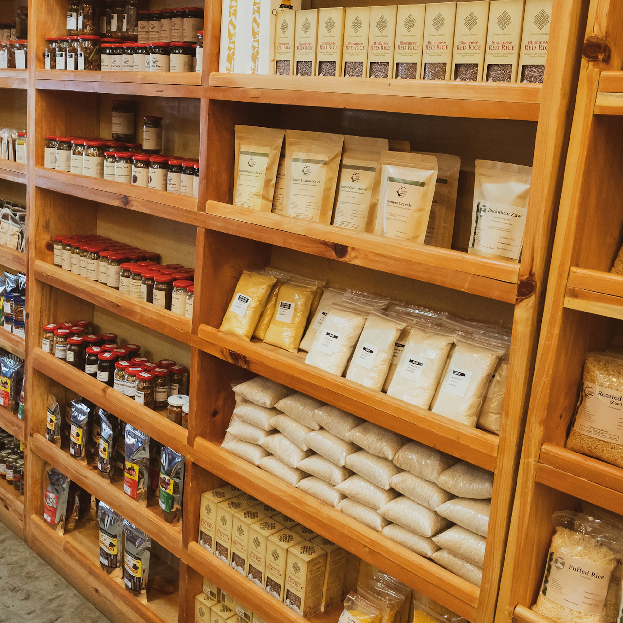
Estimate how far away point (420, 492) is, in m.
1.560
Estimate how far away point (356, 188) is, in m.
1.632
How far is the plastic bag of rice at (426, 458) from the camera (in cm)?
157.9
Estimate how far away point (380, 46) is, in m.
1.487
